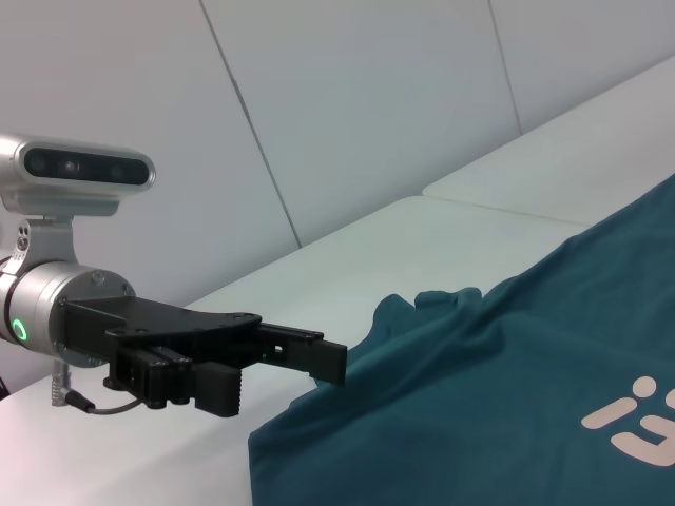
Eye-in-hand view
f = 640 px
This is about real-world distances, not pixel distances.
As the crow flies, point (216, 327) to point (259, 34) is 56.0 cm.
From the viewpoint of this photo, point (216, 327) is 33.2 cm away.
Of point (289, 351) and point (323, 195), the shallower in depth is point (289, 351).
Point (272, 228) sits 86.8 cm from the camera.
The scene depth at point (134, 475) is 49.5 cm.
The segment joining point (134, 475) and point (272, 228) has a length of 43.2 cm.
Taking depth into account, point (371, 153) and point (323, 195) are 9.1 cm apart.
